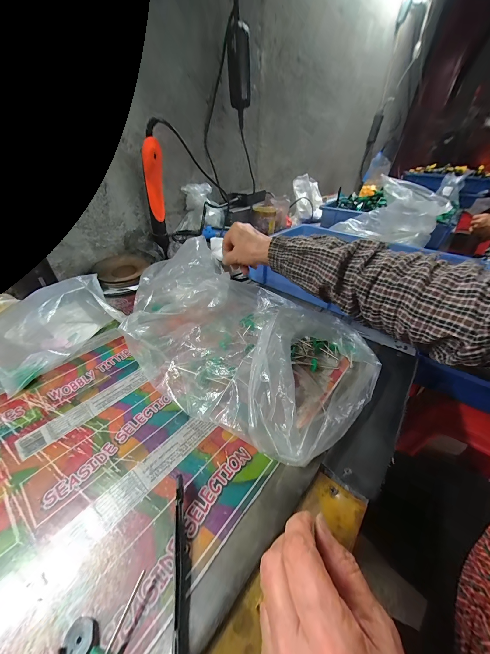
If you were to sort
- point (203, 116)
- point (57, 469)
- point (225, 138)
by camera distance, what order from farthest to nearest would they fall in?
point (225, 138)
point (203, 116)
point (57, 469)

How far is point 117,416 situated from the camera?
26.7 centimetres

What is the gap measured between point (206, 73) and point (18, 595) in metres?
0.933

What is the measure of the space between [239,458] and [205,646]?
0.111m

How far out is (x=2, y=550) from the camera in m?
0.176

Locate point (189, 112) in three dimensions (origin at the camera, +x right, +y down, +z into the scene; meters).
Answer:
(-0.145, -0.554, 0.608)

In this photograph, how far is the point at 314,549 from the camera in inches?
5.27

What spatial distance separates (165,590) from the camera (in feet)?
0.529

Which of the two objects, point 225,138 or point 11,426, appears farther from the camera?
point 225,138

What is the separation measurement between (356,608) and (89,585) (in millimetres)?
175

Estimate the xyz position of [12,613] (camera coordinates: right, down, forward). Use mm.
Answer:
(-151, 187, 153)

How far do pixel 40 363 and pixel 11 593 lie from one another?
0.226 m

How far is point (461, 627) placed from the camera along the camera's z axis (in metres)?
0.232

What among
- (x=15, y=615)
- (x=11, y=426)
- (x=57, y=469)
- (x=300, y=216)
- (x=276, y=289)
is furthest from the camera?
(x=300, y=216)

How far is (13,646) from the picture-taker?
14.3cm

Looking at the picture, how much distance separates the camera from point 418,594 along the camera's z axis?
1.067ft

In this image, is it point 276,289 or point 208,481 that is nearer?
point 208,481

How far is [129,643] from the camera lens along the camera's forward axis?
5.67 inches

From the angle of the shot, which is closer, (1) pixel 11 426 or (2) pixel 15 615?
(2) pixel 15 615

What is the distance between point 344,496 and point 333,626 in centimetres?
11.1

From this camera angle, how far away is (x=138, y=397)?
0.288 metres

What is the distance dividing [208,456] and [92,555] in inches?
4.17

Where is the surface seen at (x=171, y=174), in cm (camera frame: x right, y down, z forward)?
(-19.5, -40.5, 62.6)
